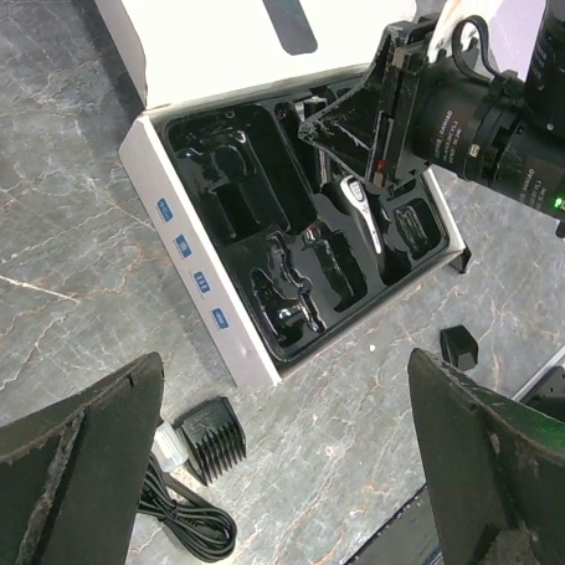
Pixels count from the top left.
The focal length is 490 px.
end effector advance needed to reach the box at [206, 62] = 278 mm
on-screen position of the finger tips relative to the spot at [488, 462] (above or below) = above
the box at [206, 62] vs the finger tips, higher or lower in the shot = higher
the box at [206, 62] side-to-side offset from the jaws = left 59 mm
